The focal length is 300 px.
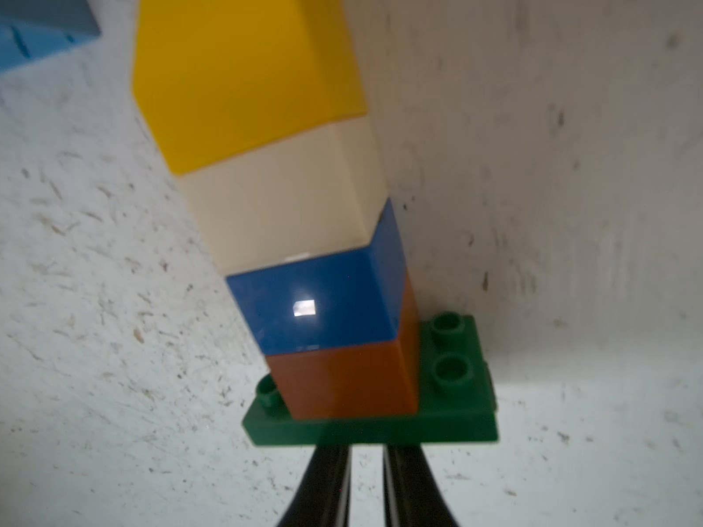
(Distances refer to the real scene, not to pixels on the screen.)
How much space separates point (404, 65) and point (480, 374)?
7.0 cm

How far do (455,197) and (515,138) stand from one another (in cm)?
1.8

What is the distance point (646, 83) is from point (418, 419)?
8.4 cm

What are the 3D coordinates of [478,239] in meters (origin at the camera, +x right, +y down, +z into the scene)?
(0.035, -0.006, 0.081)

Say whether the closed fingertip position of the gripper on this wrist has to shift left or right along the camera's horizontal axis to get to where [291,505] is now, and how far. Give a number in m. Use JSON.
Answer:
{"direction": "left", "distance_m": 0.017}

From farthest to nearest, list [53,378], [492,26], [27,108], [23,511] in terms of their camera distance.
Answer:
[23,511] → [53,378] → [27,108] → [492,26]

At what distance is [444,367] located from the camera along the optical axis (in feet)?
0.241

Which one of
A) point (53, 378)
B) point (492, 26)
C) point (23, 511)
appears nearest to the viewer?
point (492, 26)

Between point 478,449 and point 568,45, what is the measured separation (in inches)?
4.87

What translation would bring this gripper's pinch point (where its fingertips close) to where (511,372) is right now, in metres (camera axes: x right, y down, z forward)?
(0.049, -0.015, 0.001)

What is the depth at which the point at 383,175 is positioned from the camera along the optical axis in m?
0.077

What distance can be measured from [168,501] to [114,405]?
72mm

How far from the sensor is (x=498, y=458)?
4.51 inches

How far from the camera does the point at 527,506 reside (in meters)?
0.123

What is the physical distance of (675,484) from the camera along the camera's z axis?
0.343 feet

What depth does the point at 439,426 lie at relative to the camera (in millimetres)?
65

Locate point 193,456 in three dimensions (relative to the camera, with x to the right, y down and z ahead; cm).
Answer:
(-7.9, 8.9, 15.2)

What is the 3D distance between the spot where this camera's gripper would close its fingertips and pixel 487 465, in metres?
0.061

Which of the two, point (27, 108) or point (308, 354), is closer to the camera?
point (308, 354)

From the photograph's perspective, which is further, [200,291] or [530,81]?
[200,291]

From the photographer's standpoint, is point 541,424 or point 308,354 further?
point 541,424

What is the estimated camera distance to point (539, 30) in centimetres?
6.0

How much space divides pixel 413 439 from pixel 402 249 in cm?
4.5

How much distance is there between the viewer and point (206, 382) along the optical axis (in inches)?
5.00

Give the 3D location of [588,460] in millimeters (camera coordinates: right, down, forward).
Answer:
(88, 68, 107)

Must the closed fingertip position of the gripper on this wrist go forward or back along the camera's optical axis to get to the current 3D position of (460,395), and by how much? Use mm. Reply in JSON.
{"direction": "back", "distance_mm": 29}

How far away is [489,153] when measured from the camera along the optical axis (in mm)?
71
